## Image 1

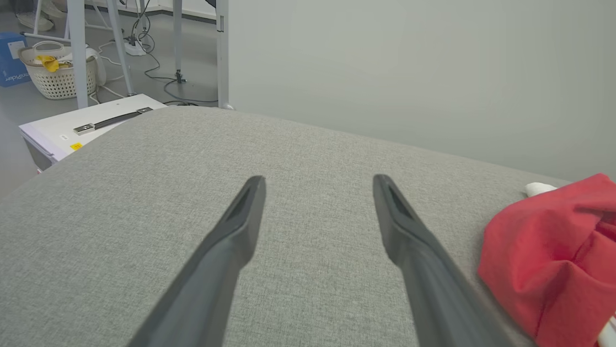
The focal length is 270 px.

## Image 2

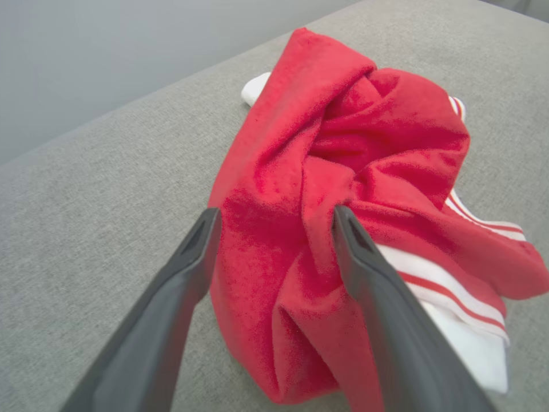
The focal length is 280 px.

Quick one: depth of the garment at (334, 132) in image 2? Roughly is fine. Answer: 0.16 metres
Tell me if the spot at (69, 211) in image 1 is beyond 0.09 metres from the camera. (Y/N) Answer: Y
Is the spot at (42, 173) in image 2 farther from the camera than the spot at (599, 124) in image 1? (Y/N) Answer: N
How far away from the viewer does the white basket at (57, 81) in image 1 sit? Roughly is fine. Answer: 0.89 metres
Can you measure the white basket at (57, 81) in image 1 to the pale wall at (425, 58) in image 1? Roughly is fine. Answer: 1.16 metres
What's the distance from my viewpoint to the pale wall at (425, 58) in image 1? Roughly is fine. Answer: 0.52 metres
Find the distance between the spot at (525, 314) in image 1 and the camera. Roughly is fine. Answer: 0.19 metres
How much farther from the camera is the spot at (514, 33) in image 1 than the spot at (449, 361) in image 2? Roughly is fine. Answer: 0.41 metres
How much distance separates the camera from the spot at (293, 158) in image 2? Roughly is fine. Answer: 0.13 metres
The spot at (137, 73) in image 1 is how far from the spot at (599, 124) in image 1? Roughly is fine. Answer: 1.66 metres
